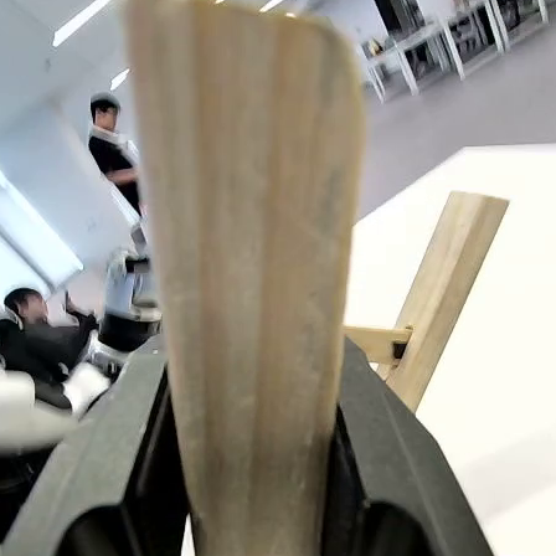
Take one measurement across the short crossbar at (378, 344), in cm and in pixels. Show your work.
Real size ~ 1.7 cm
Endpoints: (378, 362), (379, 328)
Size in the image = sqrt((379 - 378)**2 + (362 - 328)**2) = 34 px
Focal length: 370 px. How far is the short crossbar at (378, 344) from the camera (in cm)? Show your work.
Distance = focal length * real size / size in the image = 370 * 1.7 / 34 = 18.5 cm
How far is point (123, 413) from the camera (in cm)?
6.1
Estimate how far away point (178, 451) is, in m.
0.065
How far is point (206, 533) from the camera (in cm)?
6.7
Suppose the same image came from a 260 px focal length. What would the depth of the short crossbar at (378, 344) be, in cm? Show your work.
Distance = focal length * real size / size in the image = 260 * 1.7 / 34 = 13.0 cm
